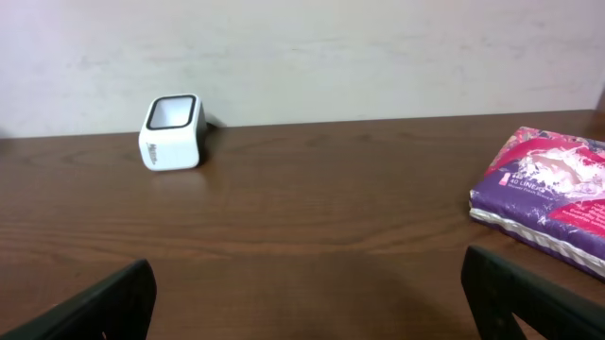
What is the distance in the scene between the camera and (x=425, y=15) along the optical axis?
0.519 meters

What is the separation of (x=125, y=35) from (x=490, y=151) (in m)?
0.652

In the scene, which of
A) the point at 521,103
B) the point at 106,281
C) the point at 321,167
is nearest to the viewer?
the point at 106,281

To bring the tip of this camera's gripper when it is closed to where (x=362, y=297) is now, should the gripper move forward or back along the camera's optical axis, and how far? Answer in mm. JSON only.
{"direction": "forward", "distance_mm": 178}

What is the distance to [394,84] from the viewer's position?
58.0 cm

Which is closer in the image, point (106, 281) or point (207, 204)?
point (106, 281)

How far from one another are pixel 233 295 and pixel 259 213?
0.384 ft

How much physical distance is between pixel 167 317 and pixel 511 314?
27.2 cm

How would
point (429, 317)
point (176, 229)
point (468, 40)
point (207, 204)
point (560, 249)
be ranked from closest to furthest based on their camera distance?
1. point (429, 317)
2. point (560, 249)
3. point (176, 229)
4. point (207, 204)
5. point (468, 40)

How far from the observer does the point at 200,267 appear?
31.4 centimetres

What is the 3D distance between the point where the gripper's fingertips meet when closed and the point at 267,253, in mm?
239

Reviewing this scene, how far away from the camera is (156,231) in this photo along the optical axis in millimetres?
366

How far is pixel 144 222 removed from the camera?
38.2 cm

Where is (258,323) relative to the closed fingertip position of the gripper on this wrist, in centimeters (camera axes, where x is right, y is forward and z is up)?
(-3.5, 16.3, -9.6)

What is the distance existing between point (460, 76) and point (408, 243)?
1.302 ft

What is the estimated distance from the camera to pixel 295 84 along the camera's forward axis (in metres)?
0.584

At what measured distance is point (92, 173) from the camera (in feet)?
1.635

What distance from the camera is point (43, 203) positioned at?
1.415 ft

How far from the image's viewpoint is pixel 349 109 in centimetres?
60.6

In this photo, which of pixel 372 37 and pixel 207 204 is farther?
pixel 372 37

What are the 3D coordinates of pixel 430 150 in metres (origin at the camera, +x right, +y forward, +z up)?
(0.212, 0.495, 0.029)

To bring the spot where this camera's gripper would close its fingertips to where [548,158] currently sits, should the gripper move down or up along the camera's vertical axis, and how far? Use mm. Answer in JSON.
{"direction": "up", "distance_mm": 45}

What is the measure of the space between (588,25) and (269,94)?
56.7 centimetres

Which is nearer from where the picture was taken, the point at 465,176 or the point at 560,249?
the point at 560,249

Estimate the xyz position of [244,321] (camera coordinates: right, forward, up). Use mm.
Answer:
(-47, 259, -130)

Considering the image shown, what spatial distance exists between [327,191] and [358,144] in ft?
0.479

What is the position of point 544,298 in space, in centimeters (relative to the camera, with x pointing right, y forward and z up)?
(5.2, 6.5, -2.8)
